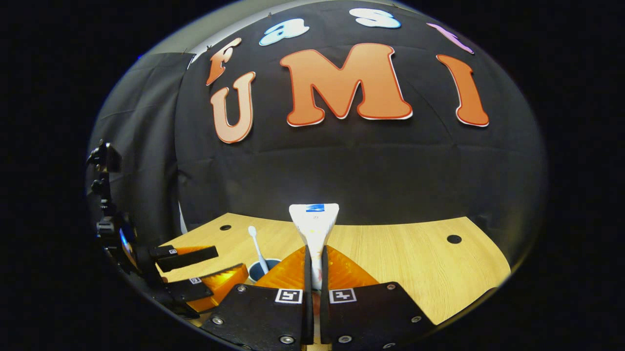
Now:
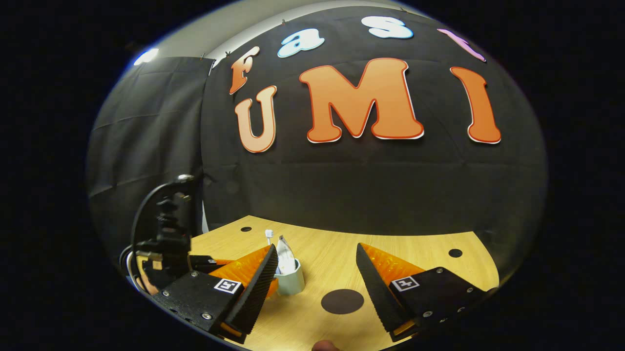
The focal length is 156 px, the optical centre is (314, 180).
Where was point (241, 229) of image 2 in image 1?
[220, 228]
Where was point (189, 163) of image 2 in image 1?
[163, 160]
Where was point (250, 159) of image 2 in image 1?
[226, 151]
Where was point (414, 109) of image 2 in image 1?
[401, 90]
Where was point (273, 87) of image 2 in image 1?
[252, 73]
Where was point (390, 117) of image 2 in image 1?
[377, 97]
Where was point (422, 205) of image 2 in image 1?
[415, 189]
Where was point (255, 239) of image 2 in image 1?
[236, 237]
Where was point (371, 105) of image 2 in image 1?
[356, 86]
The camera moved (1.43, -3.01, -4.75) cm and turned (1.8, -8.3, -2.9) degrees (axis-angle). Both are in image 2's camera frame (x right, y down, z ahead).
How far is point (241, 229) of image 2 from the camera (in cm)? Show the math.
Match in image 1: (220, 228)
Lens distortion: too large to triangulate
Depth by eye: about 62.8 cm
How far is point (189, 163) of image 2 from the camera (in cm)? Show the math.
Match in image 1: (163, 160)
Lens distortion: too large to triangulate
Depth by eye: about 66.2 cm
